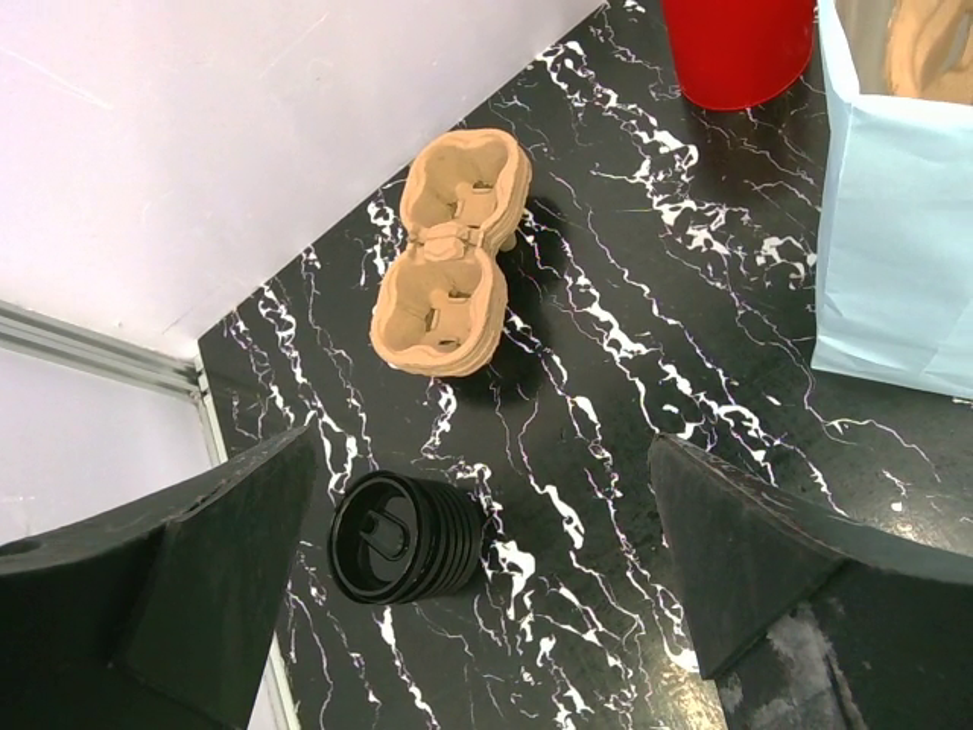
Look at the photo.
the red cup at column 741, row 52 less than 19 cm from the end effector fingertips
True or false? False
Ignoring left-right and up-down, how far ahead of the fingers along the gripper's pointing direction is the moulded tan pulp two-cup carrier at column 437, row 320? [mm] 284 mm
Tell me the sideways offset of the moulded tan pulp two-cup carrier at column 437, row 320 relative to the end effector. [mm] Left by 45 mm
